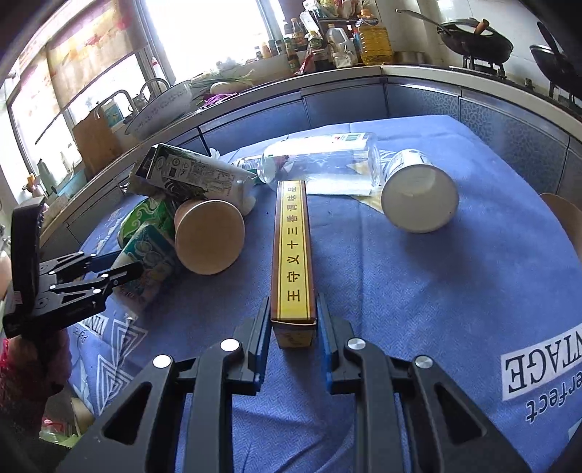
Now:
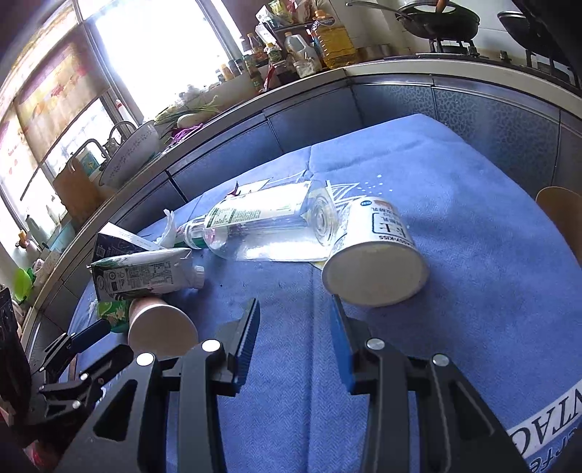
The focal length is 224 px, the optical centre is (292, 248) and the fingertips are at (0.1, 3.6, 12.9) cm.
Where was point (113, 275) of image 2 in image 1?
[177, 162]
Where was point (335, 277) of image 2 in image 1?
[391, 196]
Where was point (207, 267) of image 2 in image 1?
[256, 197]
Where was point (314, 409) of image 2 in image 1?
[367, 309]
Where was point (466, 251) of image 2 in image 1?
[481, 206]
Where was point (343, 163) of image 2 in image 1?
[380, 137]
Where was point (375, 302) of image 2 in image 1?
[413, 227]
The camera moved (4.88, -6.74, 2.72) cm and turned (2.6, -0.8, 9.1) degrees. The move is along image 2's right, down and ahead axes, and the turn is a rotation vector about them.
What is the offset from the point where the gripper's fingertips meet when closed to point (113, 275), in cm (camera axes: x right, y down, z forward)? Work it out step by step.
In image 1: (177, 162)
Lens distortion: too large to triangulate
Estimated depth ≈ 17.5 cm
Right of the camera ≈ -18.6 cm
Down from the camera ≈ 2.8 cm
From the fingertips = (right, down, depth) − fingertips = (-18.6, 2.8, 17.5) − (0.1, 3.6, 12.9) = (-18.7, -0.8, 4.6) cm
Between the fingers? no
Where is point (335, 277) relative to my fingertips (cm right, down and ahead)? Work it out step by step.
In image 1: (391, 196)
Lens distortion: too large to triangulate
Estimated depth ≈ 13.8 cm
Right of the camera = (x − centre x) × depth / focal length = (335 − 292) × 13.8 / 224 = 2.6 cm
Down from the camera = (y − centre y) × depth / focal length = (277 − 248) × 13.8 / 224 = 1.8 cm
From the fingertips = (right, down, depth) − fingertips = (2.6, 1.8, 13.8) − (0.1, 3.6, 12.9) = (2.5, -1.8, 0.9) cm
Between the fingers? maybe
